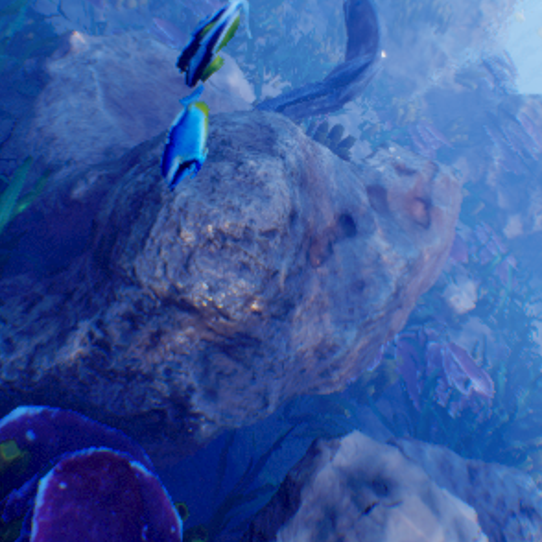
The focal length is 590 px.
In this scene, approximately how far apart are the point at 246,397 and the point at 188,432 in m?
0.54

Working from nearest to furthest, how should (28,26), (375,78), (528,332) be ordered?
(28,26) → (375,78) → (528,332)

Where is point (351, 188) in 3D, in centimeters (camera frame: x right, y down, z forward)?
(89, -93, 638)

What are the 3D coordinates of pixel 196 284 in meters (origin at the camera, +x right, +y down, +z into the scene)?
(-0.55, 0.06, 4.57)

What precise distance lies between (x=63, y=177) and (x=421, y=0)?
10610mm

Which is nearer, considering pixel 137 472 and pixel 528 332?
pixel 137 472

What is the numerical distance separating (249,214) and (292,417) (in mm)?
3258

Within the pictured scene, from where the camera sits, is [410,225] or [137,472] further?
[410,225]

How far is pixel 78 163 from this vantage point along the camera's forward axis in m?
5.79

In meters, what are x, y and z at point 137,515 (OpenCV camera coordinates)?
(-0.77, 1.37, 3.91)

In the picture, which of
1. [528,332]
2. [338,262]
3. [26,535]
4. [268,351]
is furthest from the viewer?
[528,332]

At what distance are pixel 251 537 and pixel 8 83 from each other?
17.9 ft

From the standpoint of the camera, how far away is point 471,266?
37.4 ft

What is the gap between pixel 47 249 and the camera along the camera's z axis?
18.0 feet

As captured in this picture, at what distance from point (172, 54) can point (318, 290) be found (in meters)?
3.56

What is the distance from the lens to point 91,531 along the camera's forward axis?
11.8 ft

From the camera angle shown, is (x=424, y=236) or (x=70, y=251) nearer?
(x=70, y=251)

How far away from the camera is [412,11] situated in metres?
12.9

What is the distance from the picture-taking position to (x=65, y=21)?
8.59 metres

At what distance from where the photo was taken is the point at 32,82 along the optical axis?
662cm

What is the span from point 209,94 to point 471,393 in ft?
18.7

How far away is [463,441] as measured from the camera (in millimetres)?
7916

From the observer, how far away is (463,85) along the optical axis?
12.8 meters
